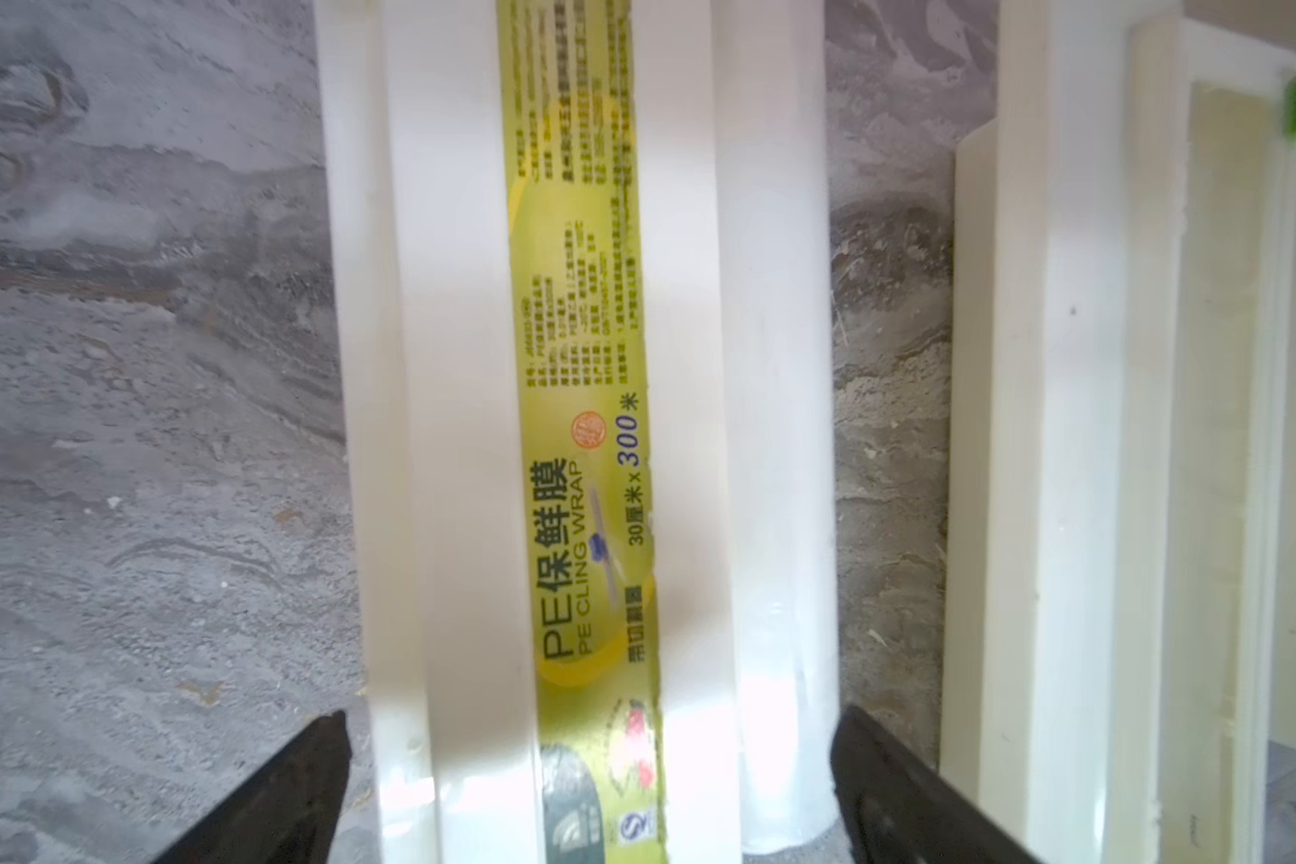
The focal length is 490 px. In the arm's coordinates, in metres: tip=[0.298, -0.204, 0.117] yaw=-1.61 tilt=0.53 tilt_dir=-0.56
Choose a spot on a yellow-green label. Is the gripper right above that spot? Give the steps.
Yellow-green label: pixel (567, 105)
Where the gripper would land: (514, 584)
Error right in the image ~ -0.004 m
Error up in the image ~ 0.109 m
Image right, in the arm's axes = (cos(yaw), sin(yaw)) = (cos(-1.61), sin(-1.61)) = (-0.039, -0.999)
Image up, in the arm's axes = (-sin(yaw), cos(yaw)) = (0.999, -0.039)
Move = error right * image right + error up * image up = -0.004 * (-0.039, -0.999) + 0.109 * (0.999, -0.039) = (0.109, 0.000) m
Goal = tip + move = (0.298, -0.204) + (0.109, 0.000) = (0.407, -0.204) m
Distance to move = sqrt(0.109**2 + 0.000**2) = 0.109 m
Lined up (within 0.02 m)? 0.109 >= 0.02, so no
